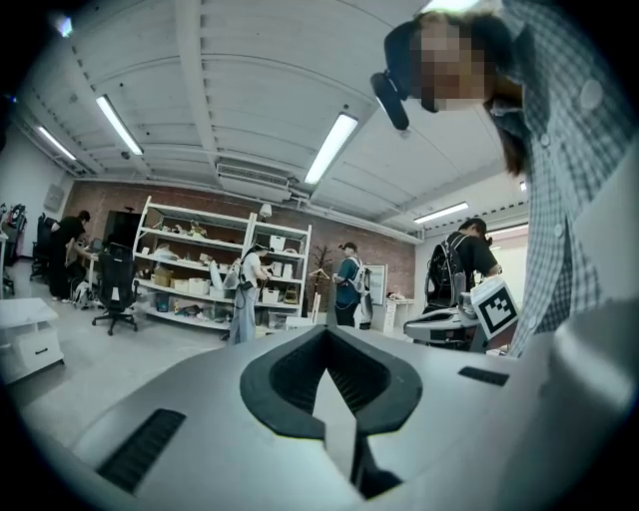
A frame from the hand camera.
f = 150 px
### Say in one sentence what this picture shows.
It shows a fisheye view, over a grey gripper with black jaws, of several people in a workshop-like room with white shelves and a brick wall.

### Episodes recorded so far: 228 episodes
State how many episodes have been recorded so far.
228 episodes

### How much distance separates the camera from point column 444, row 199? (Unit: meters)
I'd say 2.47 metres.

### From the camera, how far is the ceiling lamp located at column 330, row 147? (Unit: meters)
About 1.44 metres.

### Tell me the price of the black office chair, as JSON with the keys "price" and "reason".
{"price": null, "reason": "The photo doesn't show what the chair costs, so I can't tell."}

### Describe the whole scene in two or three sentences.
A wide fisheye view shows a bright room with a white ceiling, long light fixtures, a brick wall and white shelves filled with assorted items. Several people are standing around the room, and one in a checked shirt with a blurred face leans in close at the right. A grey device with black gripper jaws fills the foreground.

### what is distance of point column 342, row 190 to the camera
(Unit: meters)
The depth is 2.81 metres.

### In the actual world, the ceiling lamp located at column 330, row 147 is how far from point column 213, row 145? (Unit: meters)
~1.79 metres

